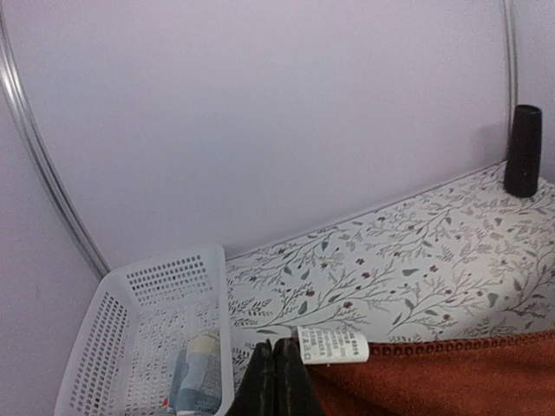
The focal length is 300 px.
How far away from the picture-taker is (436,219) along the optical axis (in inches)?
22.91

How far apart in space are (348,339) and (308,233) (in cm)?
56.6

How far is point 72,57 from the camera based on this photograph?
41.8 centimetres

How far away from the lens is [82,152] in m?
0.50

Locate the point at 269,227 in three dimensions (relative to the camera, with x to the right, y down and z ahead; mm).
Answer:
(-13, 53, 664)

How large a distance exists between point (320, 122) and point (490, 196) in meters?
0.46

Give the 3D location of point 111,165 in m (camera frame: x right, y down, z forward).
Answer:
(-0.328, -0.078, 0.529)

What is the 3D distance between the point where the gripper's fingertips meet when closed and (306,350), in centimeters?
1.1

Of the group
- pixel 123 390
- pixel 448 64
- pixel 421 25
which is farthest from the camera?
pixel 448 64

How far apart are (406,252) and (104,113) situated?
63.8 cm

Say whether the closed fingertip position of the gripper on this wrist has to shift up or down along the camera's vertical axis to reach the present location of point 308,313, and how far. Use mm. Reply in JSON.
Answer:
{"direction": "down", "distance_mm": 130}

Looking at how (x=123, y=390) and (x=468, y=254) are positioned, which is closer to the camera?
(x=123, y=390)

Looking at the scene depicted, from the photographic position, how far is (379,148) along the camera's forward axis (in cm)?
63.5

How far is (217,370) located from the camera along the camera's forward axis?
35.1cm

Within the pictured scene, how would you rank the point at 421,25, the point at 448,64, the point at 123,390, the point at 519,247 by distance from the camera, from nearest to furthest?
the point at 123,390, the point at 519,247, the point at 421,25, the point at 448,64

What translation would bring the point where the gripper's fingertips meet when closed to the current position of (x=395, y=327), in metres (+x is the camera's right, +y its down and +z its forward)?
(0.182, 0.134, 0.302)

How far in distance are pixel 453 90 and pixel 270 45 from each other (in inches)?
18.34

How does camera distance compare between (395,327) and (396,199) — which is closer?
(395,327)

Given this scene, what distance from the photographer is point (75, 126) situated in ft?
1.56

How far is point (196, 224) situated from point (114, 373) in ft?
1.15

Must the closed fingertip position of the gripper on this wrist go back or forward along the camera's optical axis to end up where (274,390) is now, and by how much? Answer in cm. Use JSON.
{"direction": "back", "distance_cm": 2.3}

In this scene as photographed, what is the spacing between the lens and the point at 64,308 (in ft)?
1.46

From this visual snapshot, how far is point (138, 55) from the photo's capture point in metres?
0.45

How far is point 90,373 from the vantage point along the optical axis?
350mm

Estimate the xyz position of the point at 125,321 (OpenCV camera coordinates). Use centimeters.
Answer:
(-29.5, 23.1, 50.2)

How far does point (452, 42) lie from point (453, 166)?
0.33m
